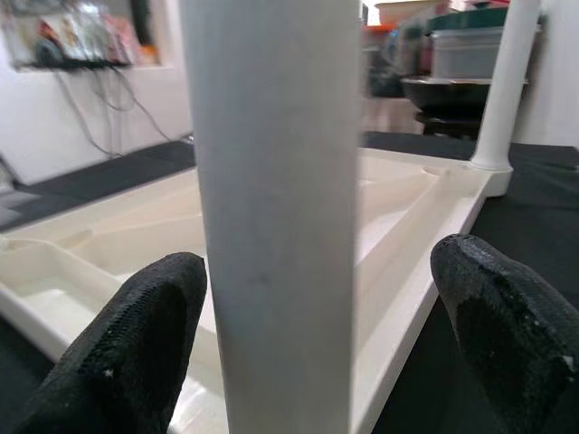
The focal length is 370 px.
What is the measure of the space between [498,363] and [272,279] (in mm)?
47

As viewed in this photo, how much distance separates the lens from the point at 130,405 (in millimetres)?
61

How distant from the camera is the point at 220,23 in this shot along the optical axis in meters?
0.064

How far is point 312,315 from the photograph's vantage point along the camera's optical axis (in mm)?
84

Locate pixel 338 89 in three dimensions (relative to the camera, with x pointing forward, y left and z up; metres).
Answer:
(0.070, -0.009, 0.024)

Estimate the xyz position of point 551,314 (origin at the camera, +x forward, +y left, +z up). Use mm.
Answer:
(63, -45, -17)

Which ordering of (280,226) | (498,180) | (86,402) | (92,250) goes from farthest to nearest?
(498,180) > (92,250) > (280,226) > (86,402)

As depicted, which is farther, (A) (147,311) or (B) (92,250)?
(B) (92,250)

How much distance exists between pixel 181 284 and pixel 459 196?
0.440m

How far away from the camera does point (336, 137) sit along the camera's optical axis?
0.239 feet

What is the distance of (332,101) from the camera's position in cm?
7.0

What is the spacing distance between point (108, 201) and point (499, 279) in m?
0.365

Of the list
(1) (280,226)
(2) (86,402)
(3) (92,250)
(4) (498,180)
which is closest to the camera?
(2) (86,402)

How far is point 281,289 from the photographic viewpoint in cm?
7.9

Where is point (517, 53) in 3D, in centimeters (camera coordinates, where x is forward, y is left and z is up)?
(41.2, -25.7, 17.9)

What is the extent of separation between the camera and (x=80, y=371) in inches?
2.26

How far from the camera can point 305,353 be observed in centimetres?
8.8

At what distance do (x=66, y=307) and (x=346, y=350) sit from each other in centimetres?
24.3

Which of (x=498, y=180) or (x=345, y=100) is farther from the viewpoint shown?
(x=498, y=180)

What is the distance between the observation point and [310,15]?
0.067 metres

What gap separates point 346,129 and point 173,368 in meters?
0.060

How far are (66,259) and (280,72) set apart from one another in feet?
0.970
